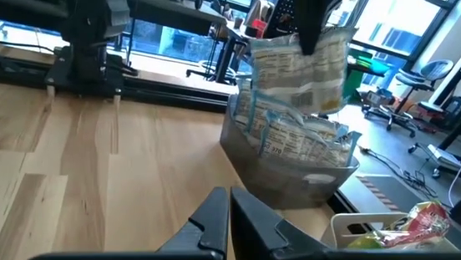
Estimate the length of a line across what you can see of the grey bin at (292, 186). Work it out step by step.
Actual size ≈ 19.3 cm
Opposite edges: (221, 135), (333, 193)
Apparent size = sqrt((333 - 221)^2 + (193 - 135)^2) = 126 px
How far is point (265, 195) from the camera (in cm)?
37.6
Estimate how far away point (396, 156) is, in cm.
302.7
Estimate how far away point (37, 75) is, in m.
0.457
